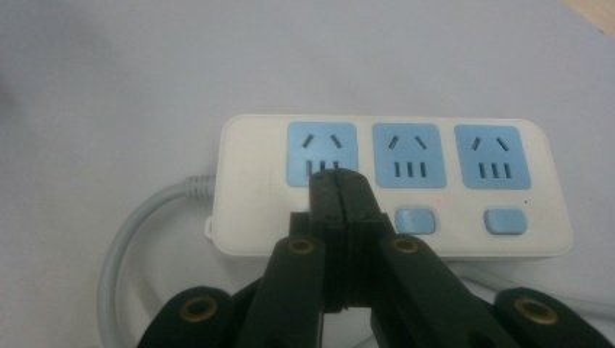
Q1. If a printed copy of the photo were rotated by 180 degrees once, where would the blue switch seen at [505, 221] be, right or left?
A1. left

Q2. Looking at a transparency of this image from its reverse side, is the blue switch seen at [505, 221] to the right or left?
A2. left

